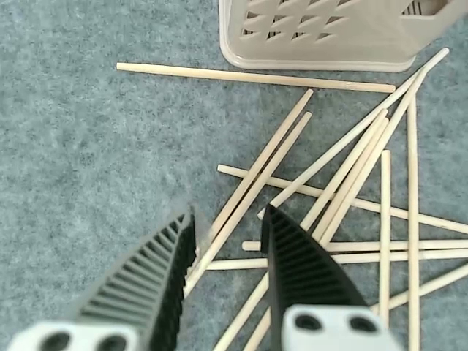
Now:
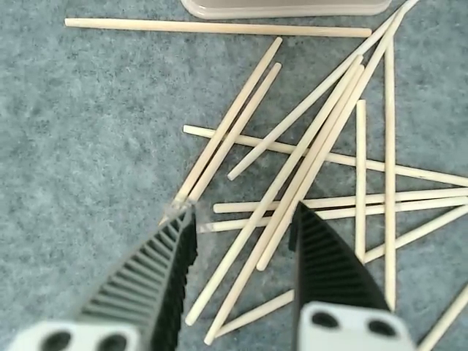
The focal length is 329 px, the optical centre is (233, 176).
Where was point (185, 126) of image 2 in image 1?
[219, 165]
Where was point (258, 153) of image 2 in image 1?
[288, 194]
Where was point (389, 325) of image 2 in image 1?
on the gripper
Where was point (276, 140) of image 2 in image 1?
[304, 183]
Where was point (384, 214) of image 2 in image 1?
[407, 261]
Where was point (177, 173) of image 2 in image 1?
[210, 209]
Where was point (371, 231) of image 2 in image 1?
[395, 277]
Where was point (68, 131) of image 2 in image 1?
[110, 164]
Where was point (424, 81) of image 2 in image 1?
[444, 135]
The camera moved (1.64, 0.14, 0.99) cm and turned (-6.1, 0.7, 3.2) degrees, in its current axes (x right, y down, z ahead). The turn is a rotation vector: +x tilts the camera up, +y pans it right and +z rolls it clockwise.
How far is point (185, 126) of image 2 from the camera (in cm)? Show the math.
Same point in image 1: (219, 165)
Lens distortion: small
Corrected for the turn = (219, 165) rotated by (6.1, -0.7, -3.2) degrees = (213, 131)
Disparity in x = 213 - 185 = 28 px
Pixels from centre = 213 - 233 = -20 px
Depth = (focal length * move right - pixels from centre * move ahead) / disparity = (329 * 1.64 - (-20) * 0.99) / 28 = (539.56 - (-19.8)) / 28 = 559.36 / 28 = 20.0 cm
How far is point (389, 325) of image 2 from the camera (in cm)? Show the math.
Same point in image 1: it moves with the camera, so can't triangulate
Depth ~ 7.4 cm
